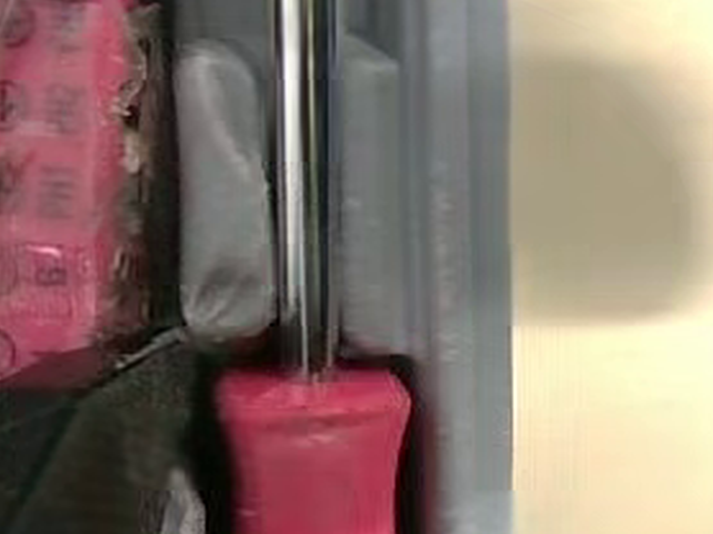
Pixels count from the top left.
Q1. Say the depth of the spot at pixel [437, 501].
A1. Somewhere near 11.1 cm.

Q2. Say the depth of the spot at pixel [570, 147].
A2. Somewhere near 12.1 cm.

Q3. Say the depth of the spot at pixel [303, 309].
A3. Somewhere near 10.4 cm.

